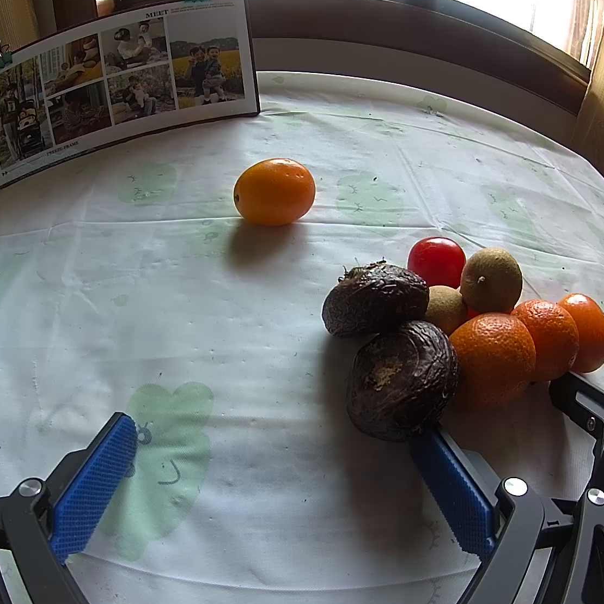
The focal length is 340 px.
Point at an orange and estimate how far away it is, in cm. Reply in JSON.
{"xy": [275, 191], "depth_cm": 16.1}
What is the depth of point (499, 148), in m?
0.287
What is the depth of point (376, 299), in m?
0.109
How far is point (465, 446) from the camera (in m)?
0.108
